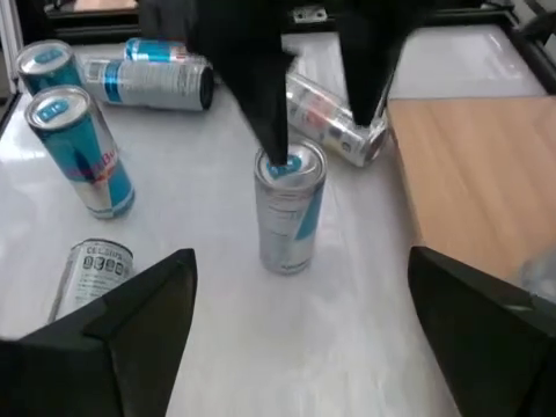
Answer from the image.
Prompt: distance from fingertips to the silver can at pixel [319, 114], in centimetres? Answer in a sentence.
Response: The silver can at pixel [319, 114] lies roughly 33.0 centimetres from the fingertips.

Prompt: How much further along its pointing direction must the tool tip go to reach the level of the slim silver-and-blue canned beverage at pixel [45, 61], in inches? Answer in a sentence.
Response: The forward offset of the slim silver-and-blue canned beverage at pixel [45, 61] from the gripper's fingertips along the tool axis is 10.6 inches.

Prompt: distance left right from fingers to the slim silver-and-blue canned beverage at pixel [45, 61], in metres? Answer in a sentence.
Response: The left-right offset of the slim silver-and-blue canned beverage at pixel [45, 61] with respect to the end effector is 0.214 metres to the left.

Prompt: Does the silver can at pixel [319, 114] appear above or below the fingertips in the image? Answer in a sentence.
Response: The silver can at pixel [319, 114] appears above the fingertips in the image.

